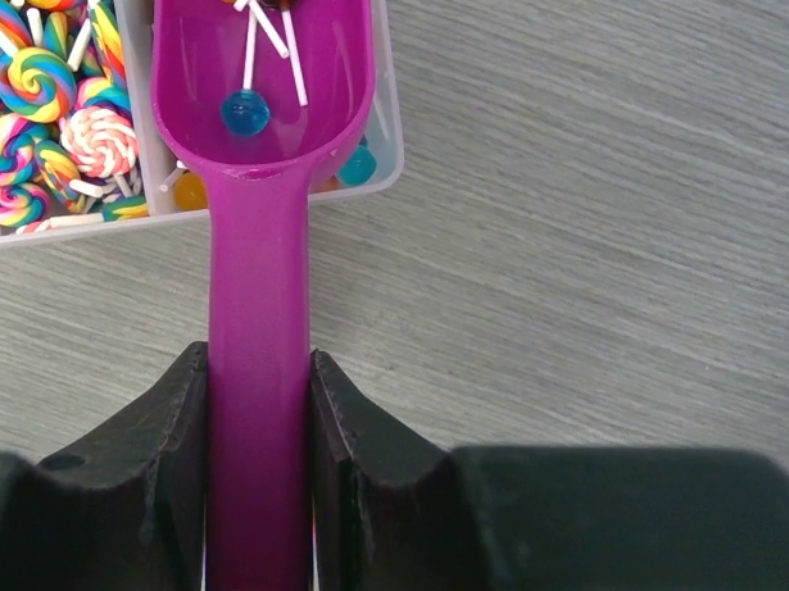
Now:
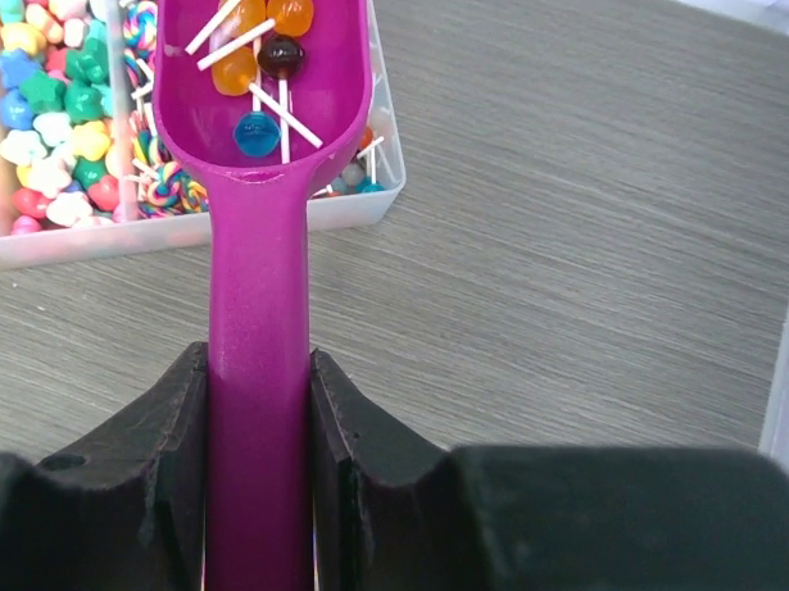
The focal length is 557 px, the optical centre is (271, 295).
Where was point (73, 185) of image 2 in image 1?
out of view
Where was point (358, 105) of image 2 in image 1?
moved
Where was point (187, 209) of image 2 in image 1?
[53, 188]
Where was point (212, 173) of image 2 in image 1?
moved
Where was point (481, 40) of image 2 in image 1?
out of view
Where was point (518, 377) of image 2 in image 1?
[556, 431]
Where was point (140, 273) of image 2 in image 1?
[1, 280]
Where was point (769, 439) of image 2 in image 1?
out of view
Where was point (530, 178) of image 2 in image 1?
[617, 118]
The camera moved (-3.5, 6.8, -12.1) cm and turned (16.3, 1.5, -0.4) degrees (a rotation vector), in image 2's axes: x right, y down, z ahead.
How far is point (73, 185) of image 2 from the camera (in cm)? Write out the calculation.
Same point in image 1: out of view, so can't triangulate
Depth by eye ≈ 31.8 cm
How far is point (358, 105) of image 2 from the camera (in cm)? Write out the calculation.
Same point in image 1: it moved, so can't triangulate
Depth by eye ≈ 13.9 cm
